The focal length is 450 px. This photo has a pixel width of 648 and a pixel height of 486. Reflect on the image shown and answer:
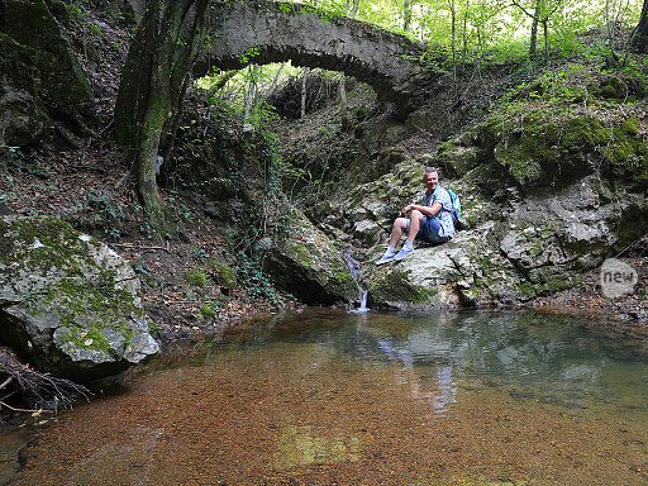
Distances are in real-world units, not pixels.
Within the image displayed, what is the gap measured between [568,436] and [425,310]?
504 cm

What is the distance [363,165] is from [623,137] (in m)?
6.73

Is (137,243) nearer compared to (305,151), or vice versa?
(137,243)

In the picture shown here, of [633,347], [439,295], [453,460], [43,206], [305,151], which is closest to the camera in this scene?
[453,460]

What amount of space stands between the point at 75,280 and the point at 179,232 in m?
3.49

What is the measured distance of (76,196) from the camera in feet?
20.7

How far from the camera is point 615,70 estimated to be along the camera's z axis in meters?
10.1

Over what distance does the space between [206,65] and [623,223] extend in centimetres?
918

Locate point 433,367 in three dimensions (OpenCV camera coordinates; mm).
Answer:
(1085, 1226, 4224)

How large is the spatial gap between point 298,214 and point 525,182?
474 cm

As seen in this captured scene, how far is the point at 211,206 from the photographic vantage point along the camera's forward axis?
28.2 ft

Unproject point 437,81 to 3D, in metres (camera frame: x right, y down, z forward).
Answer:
(3.33, -4.62, 13.04)

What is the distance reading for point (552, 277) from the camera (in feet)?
26.9

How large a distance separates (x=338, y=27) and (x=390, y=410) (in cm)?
1069

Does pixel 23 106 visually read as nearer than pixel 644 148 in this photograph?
Yes

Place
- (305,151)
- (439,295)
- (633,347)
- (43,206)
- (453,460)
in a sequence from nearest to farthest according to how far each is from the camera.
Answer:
1. (453,460)
2. (633,347)
3. (43,206)
4. (439,295)
5. (305,151)

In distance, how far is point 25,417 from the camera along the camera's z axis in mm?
3163

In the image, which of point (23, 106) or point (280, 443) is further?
point (23, 106)

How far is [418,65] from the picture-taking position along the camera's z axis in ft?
42.6

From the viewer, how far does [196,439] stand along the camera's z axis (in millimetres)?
2789

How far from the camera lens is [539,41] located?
1237 centimetres

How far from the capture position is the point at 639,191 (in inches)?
324

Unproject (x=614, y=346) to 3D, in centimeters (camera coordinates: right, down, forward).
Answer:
(335, 118, 474)
